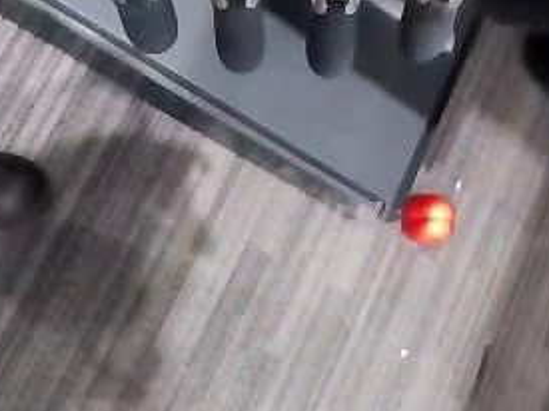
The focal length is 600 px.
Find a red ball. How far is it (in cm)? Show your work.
Position in the image: (428, 220)
Opposite edges: (428, 192), (428, 246)
Apparent size = 246 - 192 = 54 px
Physical size ≈ 5.7 cm
Depth = focal length × physical size / apparent size = 600 × 5.7 / 54 = 63.3 cm
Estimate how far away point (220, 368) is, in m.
0.605
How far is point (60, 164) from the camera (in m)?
0.554
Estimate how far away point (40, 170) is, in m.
0.548
